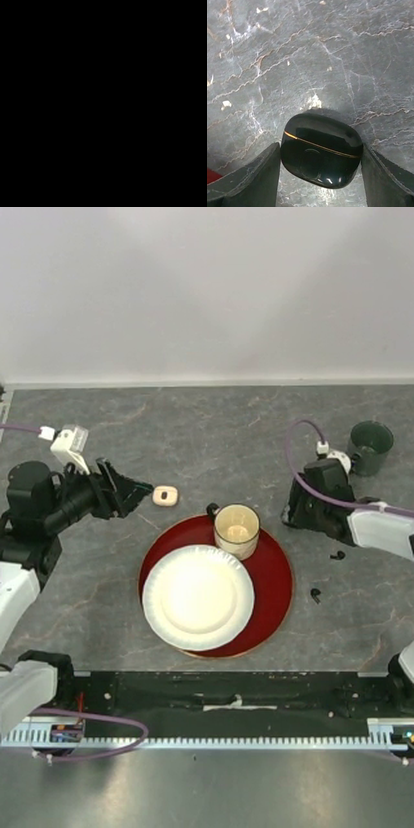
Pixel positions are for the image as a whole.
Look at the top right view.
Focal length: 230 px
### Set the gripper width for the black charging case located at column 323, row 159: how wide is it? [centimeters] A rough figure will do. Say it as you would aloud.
five centimetres

